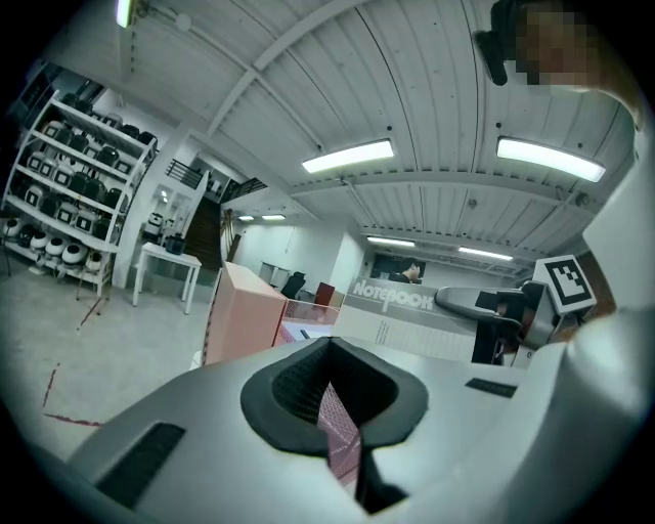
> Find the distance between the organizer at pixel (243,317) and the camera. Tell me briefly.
0.14m or so.
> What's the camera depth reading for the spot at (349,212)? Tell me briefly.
About 3.65m.
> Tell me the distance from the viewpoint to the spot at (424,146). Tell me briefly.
That's 1.37m.
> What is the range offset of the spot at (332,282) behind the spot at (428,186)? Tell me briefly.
The gap is 1.64m.
